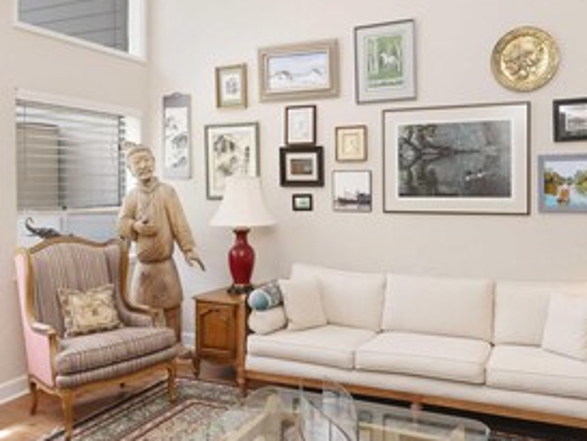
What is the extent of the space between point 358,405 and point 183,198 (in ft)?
8.69

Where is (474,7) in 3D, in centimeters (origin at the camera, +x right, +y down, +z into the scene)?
(127, -149, 362)

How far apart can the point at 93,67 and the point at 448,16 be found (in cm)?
277

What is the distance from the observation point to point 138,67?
478 cm

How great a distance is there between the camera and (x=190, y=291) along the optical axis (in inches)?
191

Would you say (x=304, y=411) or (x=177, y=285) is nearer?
(x=304, y=411)

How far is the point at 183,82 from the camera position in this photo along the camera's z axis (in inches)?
187

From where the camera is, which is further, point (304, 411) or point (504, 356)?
point (504, 356)

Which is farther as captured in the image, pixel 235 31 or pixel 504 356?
pixel 235 31

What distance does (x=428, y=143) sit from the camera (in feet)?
12.6

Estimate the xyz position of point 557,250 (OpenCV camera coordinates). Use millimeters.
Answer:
(1766, 191, 3508)

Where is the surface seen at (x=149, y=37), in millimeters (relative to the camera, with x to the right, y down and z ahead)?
(-1267, -1650, 4846)

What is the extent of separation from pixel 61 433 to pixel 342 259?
7.06 feet

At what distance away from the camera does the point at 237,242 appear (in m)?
4.15

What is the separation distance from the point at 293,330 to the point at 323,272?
0.50 metres

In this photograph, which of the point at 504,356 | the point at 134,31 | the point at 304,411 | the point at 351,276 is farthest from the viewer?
the point at 134,31

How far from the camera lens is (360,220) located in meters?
4.13

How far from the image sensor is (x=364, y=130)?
159 inches

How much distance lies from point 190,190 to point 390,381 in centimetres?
245

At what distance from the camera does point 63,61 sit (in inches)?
161

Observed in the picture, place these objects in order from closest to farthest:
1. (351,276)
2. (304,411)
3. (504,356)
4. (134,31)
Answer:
(304,411) < (504,356) < (351,276) < (134,31)

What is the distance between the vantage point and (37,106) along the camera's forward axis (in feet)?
13.3

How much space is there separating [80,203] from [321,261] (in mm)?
2026
